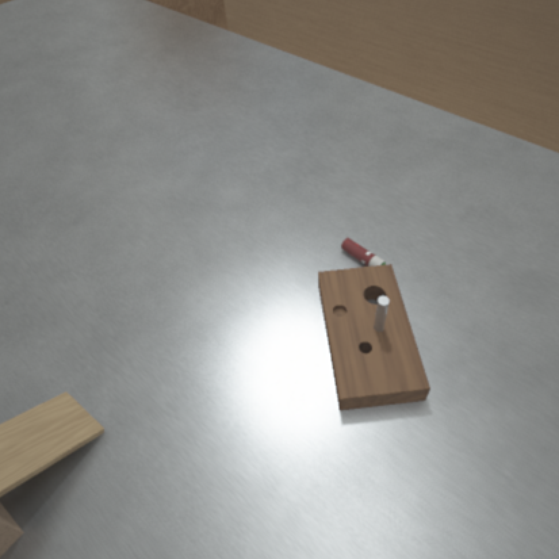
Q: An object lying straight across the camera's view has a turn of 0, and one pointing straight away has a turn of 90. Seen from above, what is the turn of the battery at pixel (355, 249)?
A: 46°
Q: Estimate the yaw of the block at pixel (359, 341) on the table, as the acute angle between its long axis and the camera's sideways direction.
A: 85°
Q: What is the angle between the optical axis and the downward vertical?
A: 38°
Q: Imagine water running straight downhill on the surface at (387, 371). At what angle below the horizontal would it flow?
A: 0°
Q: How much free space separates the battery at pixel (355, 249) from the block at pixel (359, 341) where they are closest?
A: 0.005 m
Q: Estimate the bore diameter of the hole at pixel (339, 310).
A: 0.013 m
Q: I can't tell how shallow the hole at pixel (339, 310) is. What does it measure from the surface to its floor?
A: 0.006 m
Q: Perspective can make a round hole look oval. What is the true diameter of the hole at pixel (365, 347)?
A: 0.012 m
